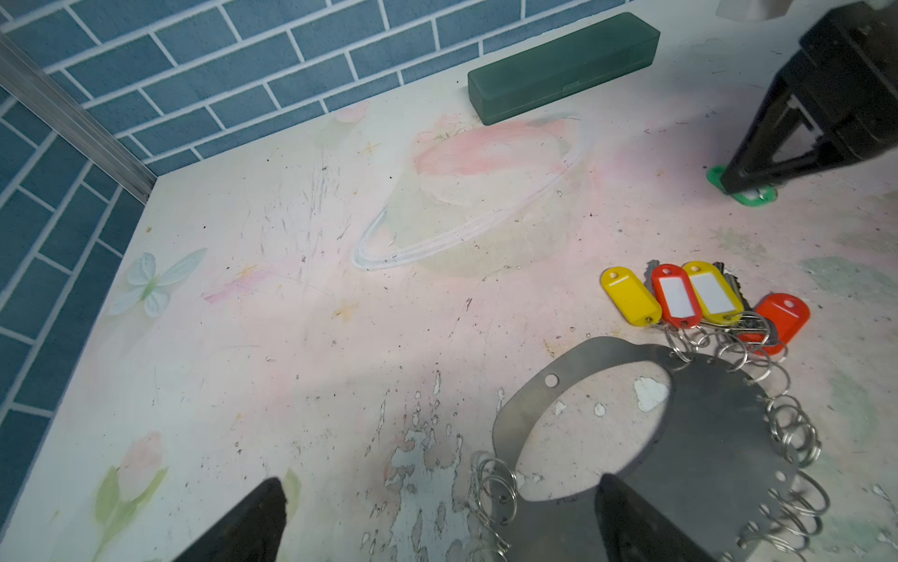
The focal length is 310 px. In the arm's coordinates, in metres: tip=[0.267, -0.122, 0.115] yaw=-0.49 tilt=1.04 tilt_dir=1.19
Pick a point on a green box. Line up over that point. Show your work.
Green box: at (564, 68)
Going straight down, the gripper lands at: (467, 505)
Gap right in the image ≈ 0.132 m
Gap up in the image ≈ 0.377 m
Image right, in the arm's axes = (cos(yaw), sin(yaw)) = (cos(-0.49), sin(-0.49)) = (0.882, -0.471)
Image up, in the arm's axes = (-sin(yaw), cos(yaw)) = (0.471, 0.882)
Move = gap right × image right + gap up × image up = 0.132 × (0.882, -0.471) + 0.377 × (0.471, 0.882) = (0.294, 0.270) m
Target = tip + move = (0.267, -0.122) + (0.294, 0.270) = (0.561, 0.148) m
Length of the move = √(0.294² + 0.270²) = 0.399 m
Lined up to begin with (within 0.02 m)? 0.399 ≥ 0.02, so no
